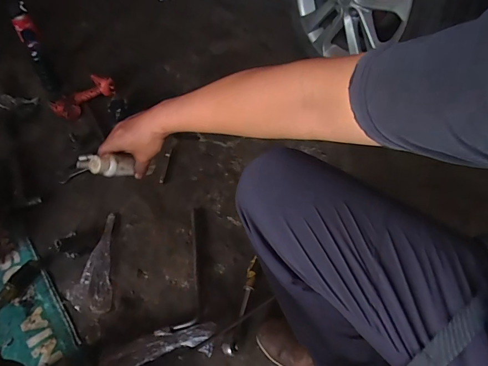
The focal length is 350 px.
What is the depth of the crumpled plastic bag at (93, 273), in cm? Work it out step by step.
Edge pixels: (110, 213), (106, 312)
Actual size ~ 24.1 cm
Apparent size = sqrt((110 - 106)**2 + (312 - 213)**2) = 99 px
Distance = focal length * actual size / apparent size = 350 * 24.1 / 99 = 85.2 cm
